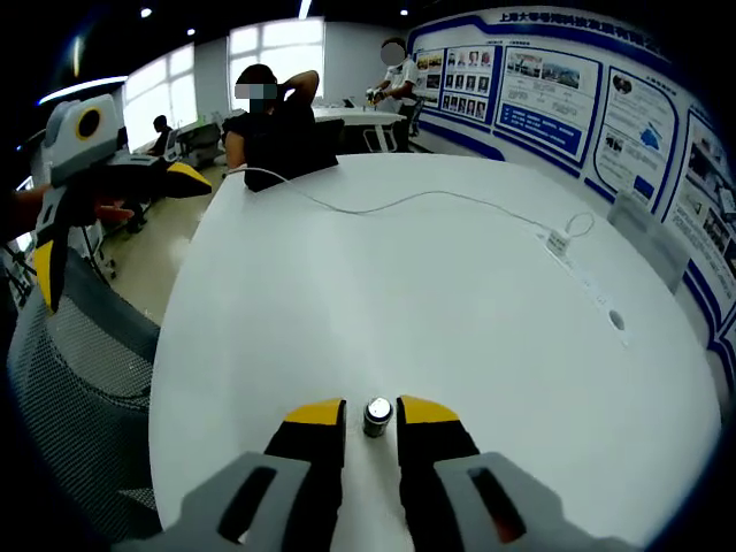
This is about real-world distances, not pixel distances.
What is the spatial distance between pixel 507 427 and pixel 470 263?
203 millimetres

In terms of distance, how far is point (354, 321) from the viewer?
22.3 cm

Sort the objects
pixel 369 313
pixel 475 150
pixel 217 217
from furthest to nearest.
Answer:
pixel 475 150, pixel 217 217, pixel 369 313

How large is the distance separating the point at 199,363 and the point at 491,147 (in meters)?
3.036

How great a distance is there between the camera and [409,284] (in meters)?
0.260

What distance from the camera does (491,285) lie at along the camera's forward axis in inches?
10.43

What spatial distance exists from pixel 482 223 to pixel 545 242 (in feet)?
0.435

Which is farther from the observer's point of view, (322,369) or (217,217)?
(217,217)

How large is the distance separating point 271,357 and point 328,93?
458.1 centimetres

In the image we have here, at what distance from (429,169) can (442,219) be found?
0.266 m

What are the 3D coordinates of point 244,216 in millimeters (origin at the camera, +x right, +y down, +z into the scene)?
(-218, -115, 361)

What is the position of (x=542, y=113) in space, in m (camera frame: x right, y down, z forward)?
(1.565, -1.577, 1.377)

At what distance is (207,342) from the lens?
19.2cm

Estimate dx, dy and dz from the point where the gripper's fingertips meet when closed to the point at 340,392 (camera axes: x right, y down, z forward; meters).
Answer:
(-0.028, 0.022, 0.048)

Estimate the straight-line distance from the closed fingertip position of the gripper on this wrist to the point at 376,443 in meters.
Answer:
0.056

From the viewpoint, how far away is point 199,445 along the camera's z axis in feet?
0.401

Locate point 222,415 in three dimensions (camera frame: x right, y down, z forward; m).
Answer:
(-0.120, 0.106, 0.146)

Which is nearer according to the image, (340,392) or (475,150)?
(340,392)

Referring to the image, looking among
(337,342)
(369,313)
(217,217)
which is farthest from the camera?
(217,217)

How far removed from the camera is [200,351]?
0.604 feet

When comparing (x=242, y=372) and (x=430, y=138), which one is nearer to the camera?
(x=242, y=372)

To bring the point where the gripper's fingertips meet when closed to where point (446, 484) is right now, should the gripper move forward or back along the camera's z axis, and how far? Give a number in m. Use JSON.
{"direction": "back", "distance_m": 0.085}

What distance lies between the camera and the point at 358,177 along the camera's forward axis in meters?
0.484

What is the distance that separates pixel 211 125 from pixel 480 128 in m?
4.107

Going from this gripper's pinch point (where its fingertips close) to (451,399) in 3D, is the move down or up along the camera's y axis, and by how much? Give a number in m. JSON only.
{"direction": "down", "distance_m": 0.030}

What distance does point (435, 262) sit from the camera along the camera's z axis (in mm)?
289

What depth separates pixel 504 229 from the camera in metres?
0.365
